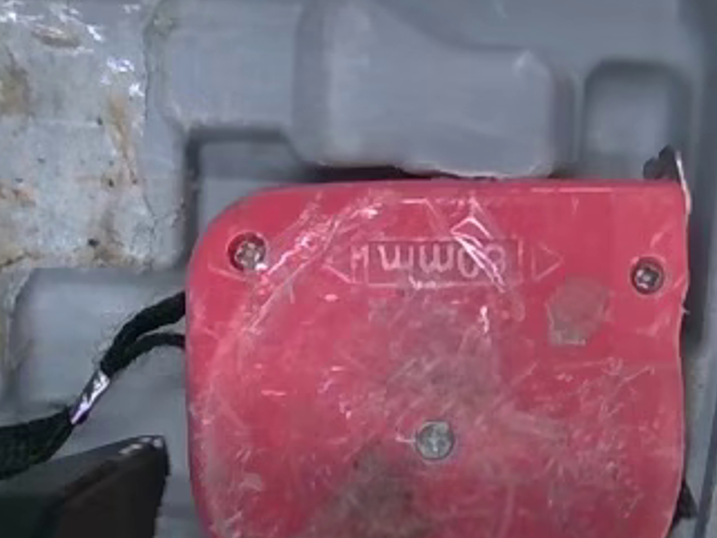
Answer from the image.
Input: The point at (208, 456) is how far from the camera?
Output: Approximately 101 mm
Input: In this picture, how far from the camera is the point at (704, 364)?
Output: Approximately 111 mm
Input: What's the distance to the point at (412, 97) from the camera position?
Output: Approximately 106 mm
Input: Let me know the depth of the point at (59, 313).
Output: Approximately 118 mm
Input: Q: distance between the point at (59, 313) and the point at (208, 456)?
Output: Approximately 32 mm
